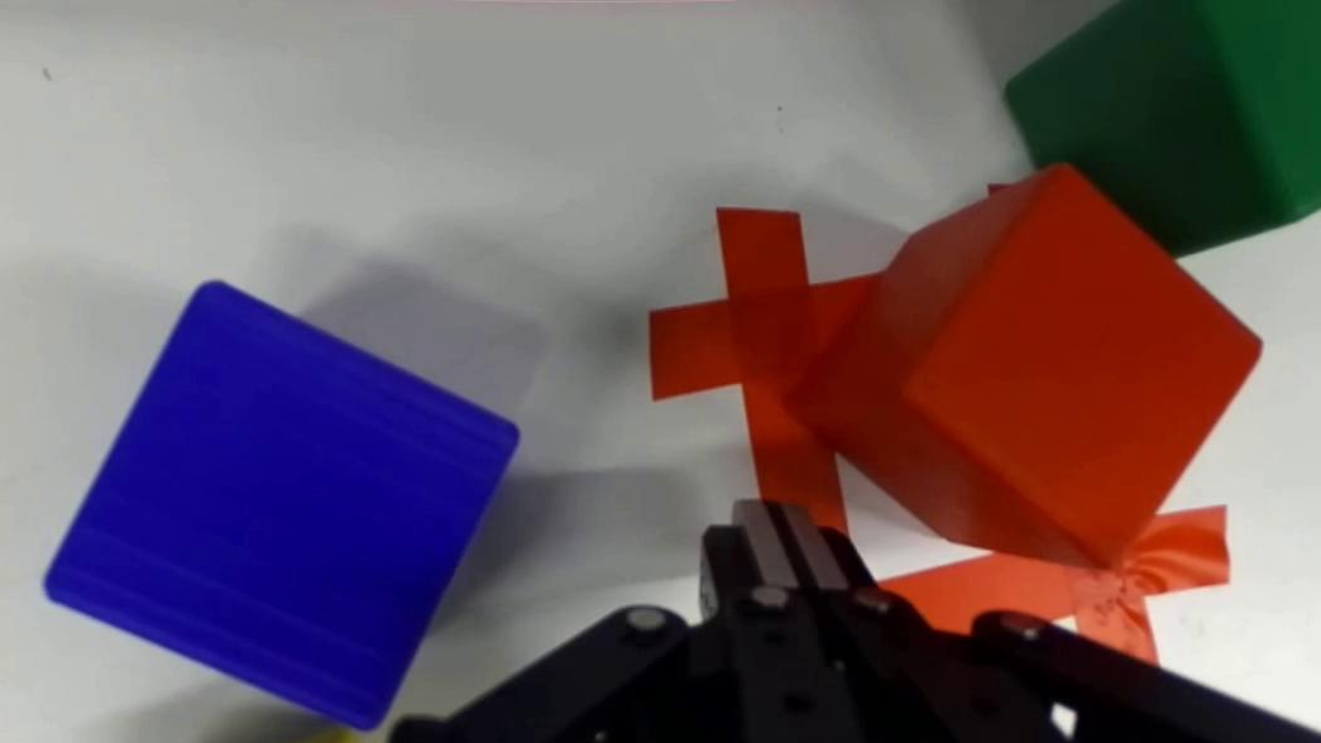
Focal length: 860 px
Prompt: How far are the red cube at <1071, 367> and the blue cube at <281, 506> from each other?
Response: 4.8 in

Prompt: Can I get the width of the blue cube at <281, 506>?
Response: 1.9 in

